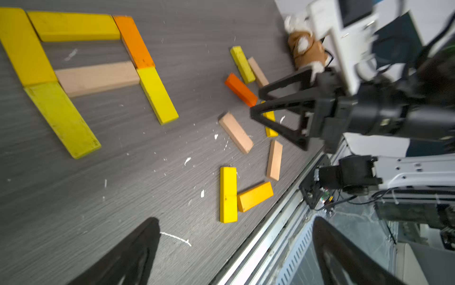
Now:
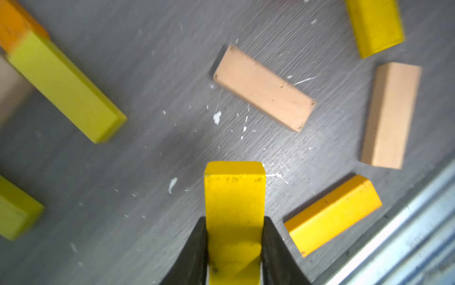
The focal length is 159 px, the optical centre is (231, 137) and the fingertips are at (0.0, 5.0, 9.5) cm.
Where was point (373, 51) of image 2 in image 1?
[270, 135]
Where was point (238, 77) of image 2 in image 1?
[230, 123]
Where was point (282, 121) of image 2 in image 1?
[242, 146]
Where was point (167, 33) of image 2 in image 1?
[204, 96]
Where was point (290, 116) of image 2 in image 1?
[245, 145]
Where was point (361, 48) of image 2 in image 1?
[266, 133]
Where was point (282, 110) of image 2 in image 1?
[242, 142]
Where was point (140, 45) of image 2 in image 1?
[192, 94]
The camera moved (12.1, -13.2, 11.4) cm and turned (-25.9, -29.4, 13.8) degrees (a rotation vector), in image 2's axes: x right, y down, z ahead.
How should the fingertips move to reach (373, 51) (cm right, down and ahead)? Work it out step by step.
Same point in image 1: (270, 135)
Lens distortion: small, but non-square pixels can throw off triangulation
Estimated depth ≈ 14.3 cm
Right of the camera ≈ 12.9 cm
Down from the camera ≈ -7.2 cm
Offset = (right, down, depth) - fingertips = (12.9, -7.2, 14.3) - (0.0, 5.0, 9.5) = (12.9, -12.2, 4.8) cm
Between the fingers? no
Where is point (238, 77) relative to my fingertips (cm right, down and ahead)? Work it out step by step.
Same point in image 1: (230, 123)
Lens distortion: small
Without the rotation = (230, 123) rotated by (25.9, 29.4, -13.8) degrees = (312, 20)
Disparity in x = 312 - 238 = 74 px
Pixels from centre = 312 - 231 = 81 px
Depth = (focal length · move right - pixels from centre · move ahead) / disparity = (159 · 12.1 - 81 · 11.4) / 74 = (1923.9 - 923.4) / 74 = 1000.5 / 74 = 13.5 cm
Right of the camera ≈ 0.6 cm
Down from the camera ≈ -4.7 cm
Offset = (right, down, depth) - fingertips = (0.6, -4.7, 13.5) - (0.0, 5.0, 9.5) = (0.6, -9.7, 4.0) cm
Between the fingers? no
